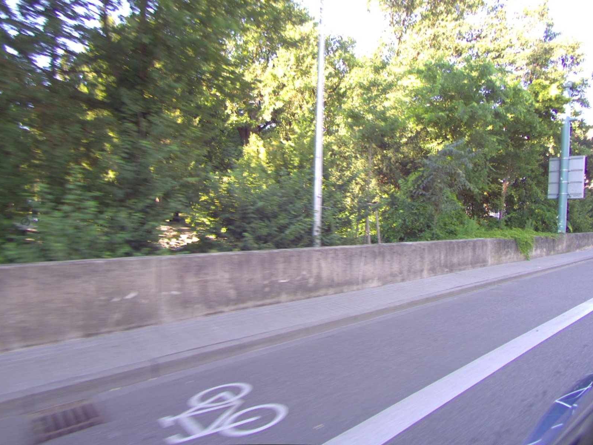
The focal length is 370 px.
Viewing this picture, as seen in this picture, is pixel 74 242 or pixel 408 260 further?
pixel 408 260

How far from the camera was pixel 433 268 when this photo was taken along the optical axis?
8860 mm

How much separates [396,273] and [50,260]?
6.20 meters

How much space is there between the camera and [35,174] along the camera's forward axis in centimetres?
457

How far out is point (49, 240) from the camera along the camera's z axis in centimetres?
385

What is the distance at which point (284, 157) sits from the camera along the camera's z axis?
9.92 meters

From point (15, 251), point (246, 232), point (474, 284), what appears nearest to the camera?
point (15, 251)

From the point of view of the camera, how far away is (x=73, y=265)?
378 centimetres

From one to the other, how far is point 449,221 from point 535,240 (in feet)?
9.53

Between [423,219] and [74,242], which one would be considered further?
[423,219]

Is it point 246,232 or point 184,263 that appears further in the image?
point 246,232

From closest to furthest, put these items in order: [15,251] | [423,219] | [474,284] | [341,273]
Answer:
[15,251] → [341,273] → [474,284] → [423,219]

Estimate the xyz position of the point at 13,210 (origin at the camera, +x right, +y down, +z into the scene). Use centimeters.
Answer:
(-365, -15, 451)

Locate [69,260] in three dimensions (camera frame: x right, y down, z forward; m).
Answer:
(-2.51, 0.40, 3.91)

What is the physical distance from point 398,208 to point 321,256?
7.23m

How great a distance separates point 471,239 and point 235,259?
739cm

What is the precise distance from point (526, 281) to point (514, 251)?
3.45m

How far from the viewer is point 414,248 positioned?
8.27m

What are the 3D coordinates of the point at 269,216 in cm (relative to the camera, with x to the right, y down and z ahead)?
(-51, -12, 685)

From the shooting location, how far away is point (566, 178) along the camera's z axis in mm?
17784

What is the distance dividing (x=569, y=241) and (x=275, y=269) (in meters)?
15.8

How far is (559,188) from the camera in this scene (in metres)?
18.3

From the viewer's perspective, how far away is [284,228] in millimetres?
6876
